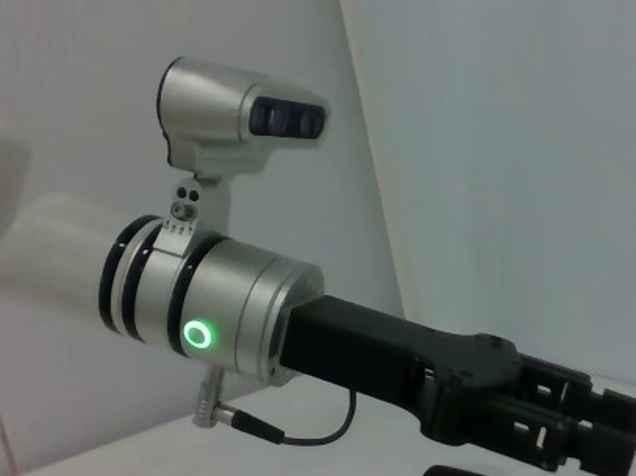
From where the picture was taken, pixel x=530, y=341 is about 67.7 centimetres away.
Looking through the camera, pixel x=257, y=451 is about 64.9 centimetres away.
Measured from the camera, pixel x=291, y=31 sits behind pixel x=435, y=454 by 22.6 centimetres.
